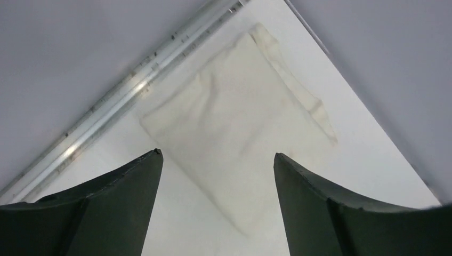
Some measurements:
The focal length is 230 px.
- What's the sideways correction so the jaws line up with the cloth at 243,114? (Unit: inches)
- right by 1.4 inches
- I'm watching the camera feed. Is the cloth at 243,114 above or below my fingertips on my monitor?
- above
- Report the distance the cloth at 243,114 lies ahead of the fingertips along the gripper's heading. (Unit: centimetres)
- 18.8 centimetres
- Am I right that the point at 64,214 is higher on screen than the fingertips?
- no
